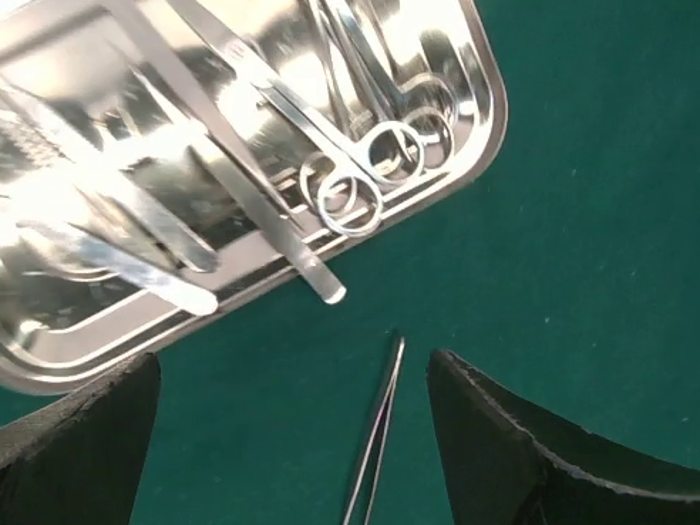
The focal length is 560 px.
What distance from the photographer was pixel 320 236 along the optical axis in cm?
24.1

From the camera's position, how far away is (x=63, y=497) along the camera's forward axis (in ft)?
0.288

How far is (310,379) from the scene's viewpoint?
0.254 m

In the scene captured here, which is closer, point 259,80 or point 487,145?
point 259,80

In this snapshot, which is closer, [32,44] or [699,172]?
[32,44]

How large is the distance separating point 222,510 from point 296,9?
225 millimetres

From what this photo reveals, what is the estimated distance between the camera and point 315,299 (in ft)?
0.813

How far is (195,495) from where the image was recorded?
0.253 meters

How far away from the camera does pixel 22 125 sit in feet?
0.683

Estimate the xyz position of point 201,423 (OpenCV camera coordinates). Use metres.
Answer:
(-0.067, 0.073, 0.247)

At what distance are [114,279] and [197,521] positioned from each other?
121 millimetres

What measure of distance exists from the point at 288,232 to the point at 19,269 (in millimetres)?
110

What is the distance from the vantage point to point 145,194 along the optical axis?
8.77 inches

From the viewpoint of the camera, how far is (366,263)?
0.820 feet

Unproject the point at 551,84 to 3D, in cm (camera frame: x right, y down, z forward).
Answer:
(9.1, -8.0, 25.4)

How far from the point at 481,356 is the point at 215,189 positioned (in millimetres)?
148

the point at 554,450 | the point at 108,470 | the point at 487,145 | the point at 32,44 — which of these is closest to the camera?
the point at 554,450

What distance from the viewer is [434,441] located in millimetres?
275

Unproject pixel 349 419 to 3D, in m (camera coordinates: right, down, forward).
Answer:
(0.000, 0.074, 0.263)

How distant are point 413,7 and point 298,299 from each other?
134mm

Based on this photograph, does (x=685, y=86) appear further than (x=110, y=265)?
Yes

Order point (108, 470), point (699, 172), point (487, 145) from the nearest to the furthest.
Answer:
point (108, 470)
point (487, 145)
point (699, 172)

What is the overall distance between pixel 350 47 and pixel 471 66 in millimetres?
54
